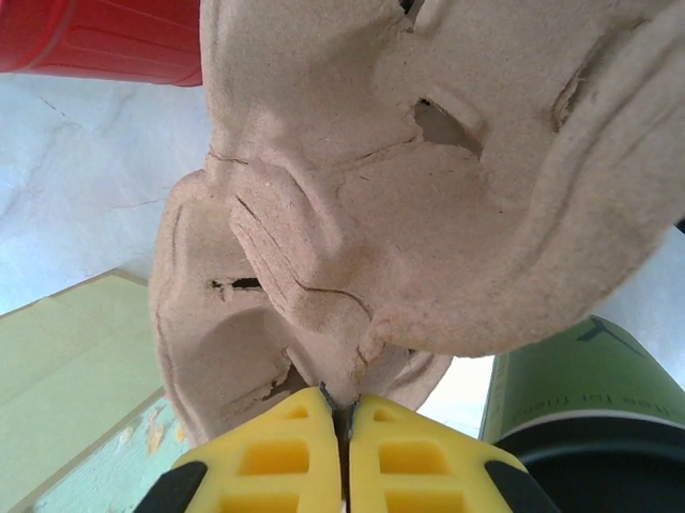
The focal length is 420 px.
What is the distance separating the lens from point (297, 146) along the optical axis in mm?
89

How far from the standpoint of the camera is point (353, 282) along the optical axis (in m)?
0.083

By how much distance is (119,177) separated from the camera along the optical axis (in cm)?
26.5

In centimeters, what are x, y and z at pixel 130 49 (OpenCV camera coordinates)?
(-8.0, -8.0, 16.1)

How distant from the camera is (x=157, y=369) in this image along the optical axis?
209mm

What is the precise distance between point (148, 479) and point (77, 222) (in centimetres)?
18.1

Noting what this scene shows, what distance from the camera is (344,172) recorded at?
0.085 m

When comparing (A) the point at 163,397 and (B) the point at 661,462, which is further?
(A) the point at 163,397

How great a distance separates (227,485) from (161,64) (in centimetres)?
18.2

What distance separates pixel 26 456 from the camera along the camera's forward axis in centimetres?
15.6

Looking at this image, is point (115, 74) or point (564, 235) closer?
point (564, 235)

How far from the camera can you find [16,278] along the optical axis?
1.090 ft

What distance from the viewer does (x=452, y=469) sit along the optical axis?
0.061 m

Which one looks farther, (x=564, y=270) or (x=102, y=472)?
(x=102, y=472)

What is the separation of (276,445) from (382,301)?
0.103 ft

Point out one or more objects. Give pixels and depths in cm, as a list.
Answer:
- moulded pulp cup carrier [353, 214]: 8.1 cm

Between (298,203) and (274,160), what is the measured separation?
1.3 centimetres

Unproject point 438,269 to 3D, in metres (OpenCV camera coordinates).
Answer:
(0.018, 0.002, 0.076)
